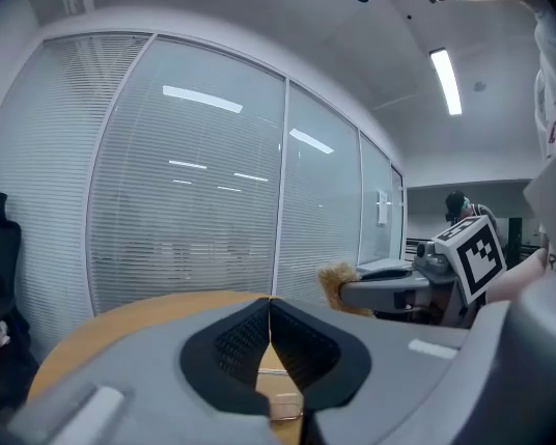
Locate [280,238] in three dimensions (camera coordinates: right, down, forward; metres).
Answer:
(0.018, 0.108, 1.081)

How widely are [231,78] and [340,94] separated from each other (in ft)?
4.658

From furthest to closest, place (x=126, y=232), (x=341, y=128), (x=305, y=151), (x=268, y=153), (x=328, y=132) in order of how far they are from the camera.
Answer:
(x=341, y=128), (x=328, y=132), (x=305, y=151), (x=268, y=153), (x=126, y=232)

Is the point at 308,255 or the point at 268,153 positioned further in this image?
the point at 308,255

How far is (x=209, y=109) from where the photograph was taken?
0.790 meters

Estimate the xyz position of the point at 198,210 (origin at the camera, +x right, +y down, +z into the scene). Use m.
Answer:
(-0.432, -0.068, 0.792)

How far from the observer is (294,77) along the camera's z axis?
1.143m

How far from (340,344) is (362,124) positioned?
2.522 m

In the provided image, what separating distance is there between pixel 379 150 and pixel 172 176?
2.710m

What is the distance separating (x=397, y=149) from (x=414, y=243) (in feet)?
6.908

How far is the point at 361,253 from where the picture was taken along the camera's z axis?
1735 mm

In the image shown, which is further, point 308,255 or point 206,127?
point 308,255

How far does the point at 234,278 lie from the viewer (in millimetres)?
909

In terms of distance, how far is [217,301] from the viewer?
67.5 centimetres

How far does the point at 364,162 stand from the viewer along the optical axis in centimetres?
179.8

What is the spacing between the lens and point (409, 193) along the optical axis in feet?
9.622

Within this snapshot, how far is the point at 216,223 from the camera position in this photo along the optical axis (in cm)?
84.7

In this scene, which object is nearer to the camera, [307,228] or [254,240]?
[254,240]

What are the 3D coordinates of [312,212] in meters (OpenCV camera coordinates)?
(0.282, -0.084, 1.253)

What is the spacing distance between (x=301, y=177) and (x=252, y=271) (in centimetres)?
77.4

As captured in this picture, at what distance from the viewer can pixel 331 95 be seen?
1.447 m

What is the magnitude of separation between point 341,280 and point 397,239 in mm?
3349

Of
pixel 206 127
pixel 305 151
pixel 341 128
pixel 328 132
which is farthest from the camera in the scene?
pixel 341 128
